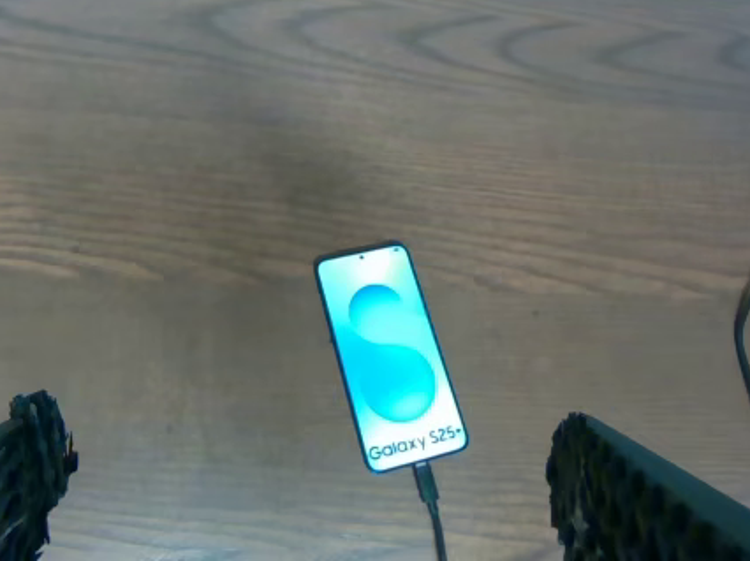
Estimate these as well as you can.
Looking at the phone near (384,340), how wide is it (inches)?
It's about 2.9 in across.
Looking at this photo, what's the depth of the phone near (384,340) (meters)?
Close to 0.422 m.
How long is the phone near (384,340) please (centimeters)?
16.1 cm end to end.
